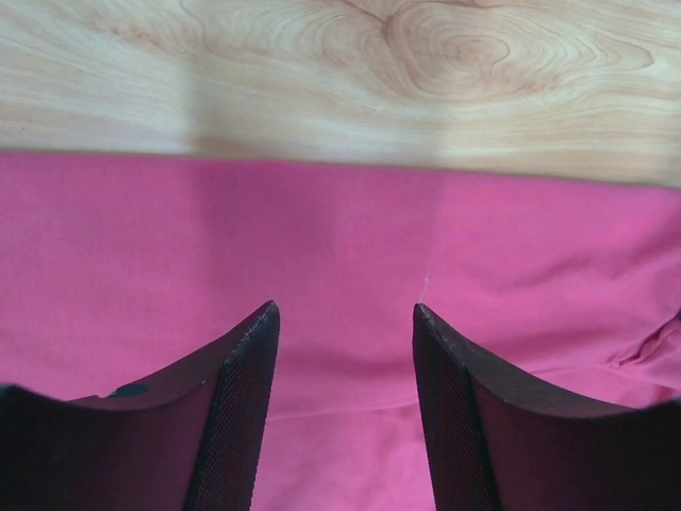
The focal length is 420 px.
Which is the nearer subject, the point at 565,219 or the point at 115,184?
the point at 115,184

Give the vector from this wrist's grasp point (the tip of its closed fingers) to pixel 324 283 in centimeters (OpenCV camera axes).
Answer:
(-1.1, -0.8, 5.6)

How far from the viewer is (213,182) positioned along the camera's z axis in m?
0.176

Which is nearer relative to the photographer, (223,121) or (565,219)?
(223,121)

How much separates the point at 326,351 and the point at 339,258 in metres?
0.051

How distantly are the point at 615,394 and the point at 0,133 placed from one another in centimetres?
38.0

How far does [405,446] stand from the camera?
255mm

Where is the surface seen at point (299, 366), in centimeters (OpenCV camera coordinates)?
(-2.5, 5.6, 21.6)

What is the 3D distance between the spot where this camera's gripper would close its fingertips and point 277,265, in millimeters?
59

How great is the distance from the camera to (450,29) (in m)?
0.182

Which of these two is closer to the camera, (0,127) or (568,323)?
(0,127)

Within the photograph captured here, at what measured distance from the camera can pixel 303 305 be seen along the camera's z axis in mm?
205

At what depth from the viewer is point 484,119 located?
0.201 metres

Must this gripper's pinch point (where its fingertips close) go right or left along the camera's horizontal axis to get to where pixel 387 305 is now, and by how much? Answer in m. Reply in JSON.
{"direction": "right", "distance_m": 0.022}

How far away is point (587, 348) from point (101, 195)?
0.288 meters

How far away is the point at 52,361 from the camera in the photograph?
18.1cm

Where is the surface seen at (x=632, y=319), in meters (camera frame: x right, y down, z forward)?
(0.186, 0.040, 0.269)

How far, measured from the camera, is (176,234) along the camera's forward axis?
0.178 metres

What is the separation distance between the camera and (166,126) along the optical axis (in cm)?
16.4

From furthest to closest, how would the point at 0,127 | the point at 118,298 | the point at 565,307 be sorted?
the point at 565,307, the point at 118,298, the point at 0,127

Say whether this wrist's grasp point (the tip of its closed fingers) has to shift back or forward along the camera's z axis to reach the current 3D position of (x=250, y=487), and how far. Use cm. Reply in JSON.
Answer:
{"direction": "back", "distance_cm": 4.3}

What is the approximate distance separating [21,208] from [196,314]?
80 millimetres

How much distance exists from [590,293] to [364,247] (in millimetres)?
153

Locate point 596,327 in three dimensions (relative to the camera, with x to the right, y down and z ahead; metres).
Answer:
(0.160, 0.044, 0.264)

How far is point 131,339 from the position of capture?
18.8 cm

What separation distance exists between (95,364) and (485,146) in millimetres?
212

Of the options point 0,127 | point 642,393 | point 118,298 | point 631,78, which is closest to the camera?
point 0,127
